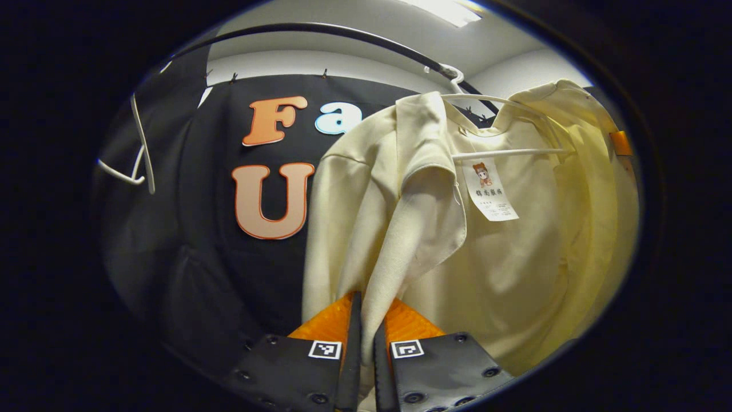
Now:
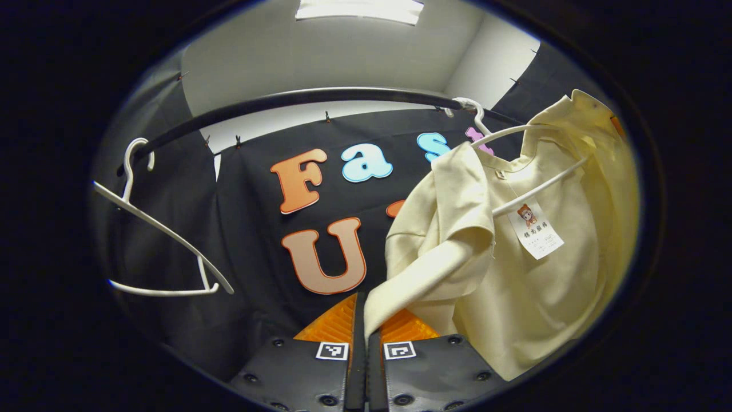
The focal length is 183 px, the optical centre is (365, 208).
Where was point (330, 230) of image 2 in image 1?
[282, 170]
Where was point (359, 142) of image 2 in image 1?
[344, 101]
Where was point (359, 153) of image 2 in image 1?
[339, 110]
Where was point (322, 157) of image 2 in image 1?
[303, 104]
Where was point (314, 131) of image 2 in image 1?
[306, 82]
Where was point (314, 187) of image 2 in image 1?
[283, 128]
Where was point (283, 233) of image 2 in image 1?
[236, 164]
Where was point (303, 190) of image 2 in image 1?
[272, 128]
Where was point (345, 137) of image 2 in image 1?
[333, 93]
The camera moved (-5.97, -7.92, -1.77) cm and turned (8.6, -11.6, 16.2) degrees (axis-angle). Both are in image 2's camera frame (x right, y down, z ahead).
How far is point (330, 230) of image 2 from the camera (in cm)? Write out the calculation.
Match in image 1: (282, 170)
Lens distortion: too large to triangulate
Depth by eye ≈ 68.5 cm
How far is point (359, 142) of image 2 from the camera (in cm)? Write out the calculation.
Match in image 1: (344, 101)
Lens distortion: too large to triangulate
Depth by eye ≈ 88.5 cm
